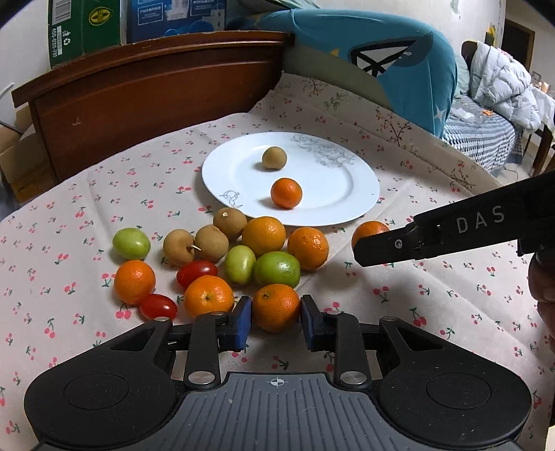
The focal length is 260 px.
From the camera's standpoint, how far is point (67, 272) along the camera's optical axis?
0.587 ft

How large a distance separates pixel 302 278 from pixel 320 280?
1.4 centimetres

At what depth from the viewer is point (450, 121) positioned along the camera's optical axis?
45.1 cm

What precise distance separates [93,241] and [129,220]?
44mm

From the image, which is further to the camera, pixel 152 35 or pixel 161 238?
pixel 152 35

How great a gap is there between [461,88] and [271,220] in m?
1.661

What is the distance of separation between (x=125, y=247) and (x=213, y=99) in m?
0.339

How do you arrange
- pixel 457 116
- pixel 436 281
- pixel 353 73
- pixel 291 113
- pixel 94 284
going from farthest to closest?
pixel 457 116 > pixel 291 113 > pixel 353 73 > pixel 436 281 > pixel 94 284

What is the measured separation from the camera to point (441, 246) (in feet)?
0.309

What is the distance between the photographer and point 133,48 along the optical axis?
251 mm

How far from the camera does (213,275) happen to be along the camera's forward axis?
185 mm

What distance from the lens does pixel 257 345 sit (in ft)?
0.513

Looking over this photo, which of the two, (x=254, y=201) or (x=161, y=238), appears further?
(x=254, y=201)

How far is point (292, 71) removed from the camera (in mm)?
427

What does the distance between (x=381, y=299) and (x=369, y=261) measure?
53mm

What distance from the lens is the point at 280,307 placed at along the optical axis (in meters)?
0.140

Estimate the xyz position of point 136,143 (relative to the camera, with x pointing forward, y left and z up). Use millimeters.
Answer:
(372, 240, 164)

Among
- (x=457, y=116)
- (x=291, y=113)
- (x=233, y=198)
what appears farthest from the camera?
(x=457, y=116)

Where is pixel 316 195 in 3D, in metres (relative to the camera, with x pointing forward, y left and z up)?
(0.275, -0.041, 0.048)

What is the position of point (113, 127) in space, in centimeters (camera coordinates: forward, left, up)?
(32.7, 26.3, 18.0)

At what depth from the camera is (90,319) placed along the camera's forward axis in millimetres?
153

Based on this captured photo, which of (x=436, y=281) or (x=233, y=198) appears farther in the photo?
(x=233, y=198)

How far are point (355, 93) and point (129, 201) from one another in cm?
35.5
